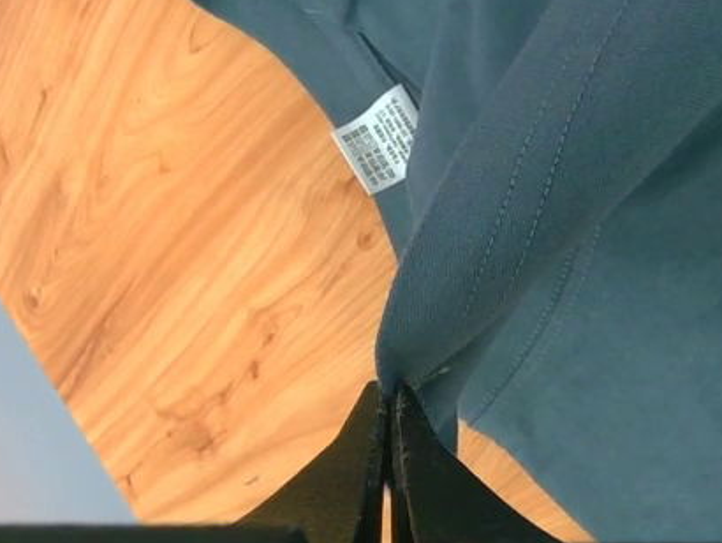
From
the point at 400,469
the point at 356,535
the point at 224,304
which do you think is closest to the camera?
the point at 356,535

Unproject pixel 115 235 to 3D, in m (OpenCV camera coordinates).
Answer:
(-0.122, -0.018, 0.350)

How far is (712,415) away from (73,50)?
306mm

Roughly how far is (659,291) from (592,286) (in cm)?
1.9

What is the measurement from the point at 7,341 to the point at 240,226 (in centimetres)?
27.5

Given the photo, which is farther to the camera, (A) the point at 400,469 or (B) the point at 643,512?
(B) the point at 643,512

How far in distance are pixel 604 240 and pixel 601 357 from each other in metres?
0.038

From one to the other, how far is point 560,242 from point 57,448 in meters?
0.415

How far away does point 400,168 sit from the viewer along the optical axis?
8.98 inches

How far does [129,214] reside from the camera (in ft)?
1.111

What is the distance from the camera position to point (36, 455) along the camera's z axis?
0.455 meters

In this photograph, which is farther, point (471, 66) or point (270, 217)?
point (270, 217)

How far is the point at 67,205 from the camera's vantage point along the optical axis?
367mm

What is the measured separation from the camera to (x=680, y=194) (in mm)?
183

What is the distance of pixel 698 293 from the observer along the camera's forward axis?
19.0 cm

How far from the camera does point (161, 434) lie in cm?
38.1

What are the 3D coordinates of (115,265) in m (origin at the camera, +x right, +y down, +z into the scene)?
(-0.126, -0.003, 0.358)

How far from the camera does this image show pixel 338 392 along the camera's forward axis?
0.290 m

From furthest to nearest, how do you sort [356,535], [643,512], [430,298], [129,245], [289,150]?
[129,245] → [289,150] → [643,512] → [430,298] → [356,535]

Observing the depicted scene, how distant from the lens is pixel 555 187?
15.2 centimetres

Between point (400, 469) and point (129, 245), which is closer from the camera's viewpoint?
point (400, 469)

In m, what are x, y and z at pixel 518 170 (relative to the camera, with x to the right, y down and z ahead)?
(0.035, -0.022, 0.153)

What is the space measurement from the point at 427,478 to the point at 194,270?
249mm
